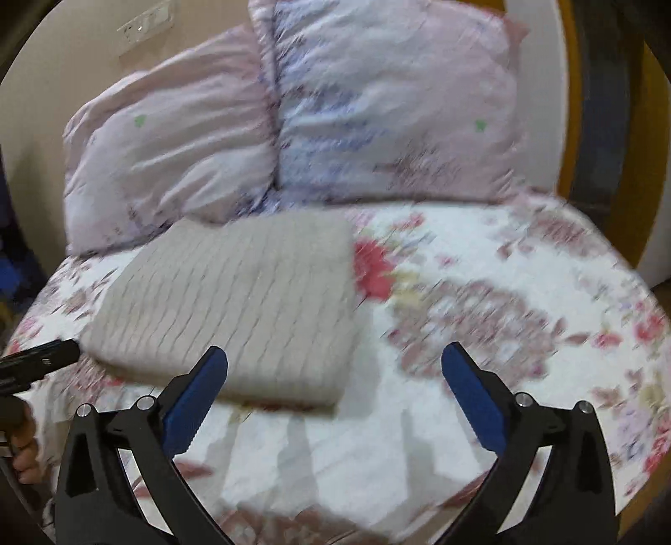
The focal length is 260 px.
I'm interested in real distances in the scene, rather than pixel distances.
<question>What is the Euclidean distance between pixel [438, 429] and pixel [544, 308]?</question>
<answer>167 mm</answer>
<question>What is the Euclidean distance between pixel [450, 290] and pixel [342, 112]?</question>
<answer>273 mm</answer>
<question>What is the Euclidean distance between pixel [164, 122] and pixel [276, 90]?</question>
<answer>180 mm</answer>
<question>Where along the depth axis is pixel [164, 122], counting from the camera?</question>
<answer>274 mm</answer>
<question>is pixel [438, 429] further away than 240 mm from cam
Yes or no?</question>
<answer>no</answer>
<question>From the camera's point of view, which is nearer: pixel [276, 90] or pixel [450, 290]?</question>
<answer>pixel [450, 290]</answer>
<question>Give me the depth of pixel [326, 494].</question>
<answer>102 mm</answer>
